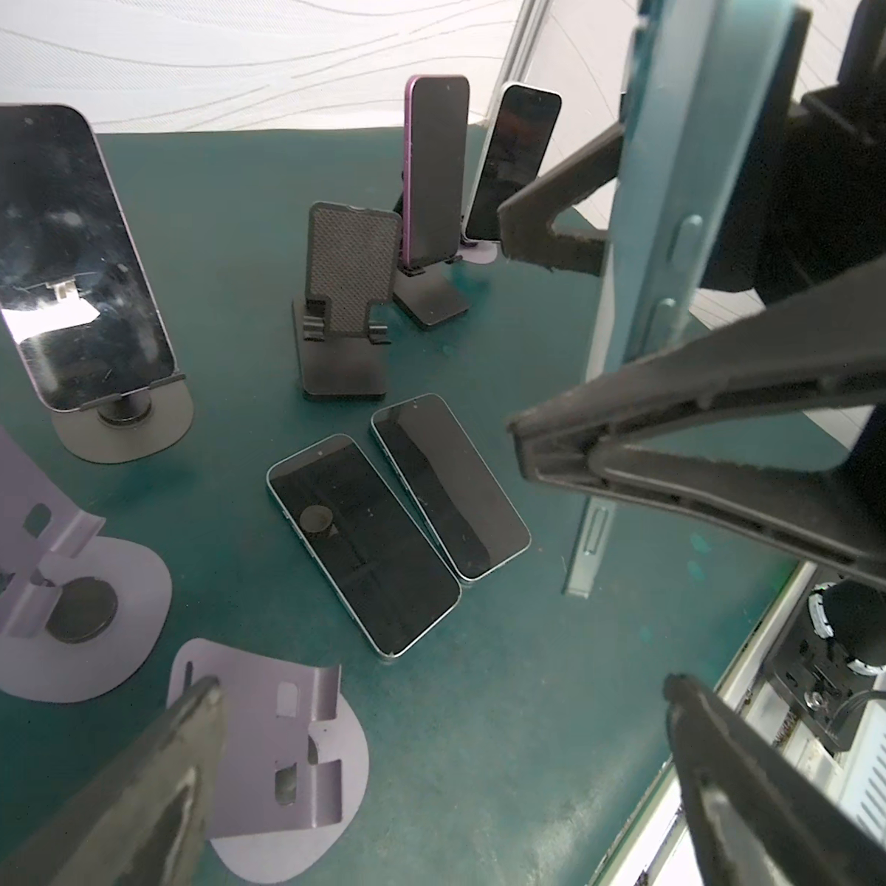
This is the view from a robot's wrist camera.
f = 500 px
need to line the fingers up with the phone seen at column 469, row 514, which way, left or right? right
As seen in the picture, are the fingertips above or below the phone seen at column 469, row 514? below
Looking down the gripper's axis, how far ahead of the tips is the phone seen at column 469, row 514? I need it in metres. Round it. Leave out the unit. 0.25
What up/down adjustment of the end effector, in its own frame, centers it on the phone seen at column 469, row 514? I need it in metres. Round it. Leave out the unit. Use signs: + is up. -0.14
